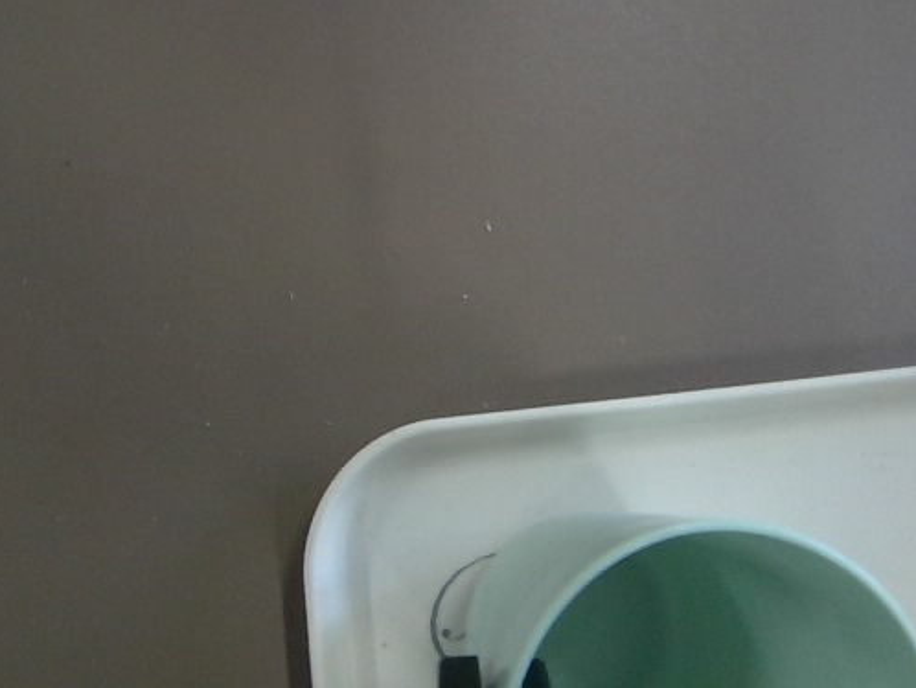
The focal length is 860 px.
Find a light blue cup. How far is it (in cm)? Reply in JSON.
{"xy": [620, 600], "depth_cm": 21.3}
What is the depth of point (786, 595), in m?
0.185
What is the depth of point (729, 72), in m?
0.249
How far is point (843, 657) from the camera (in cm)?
17.5
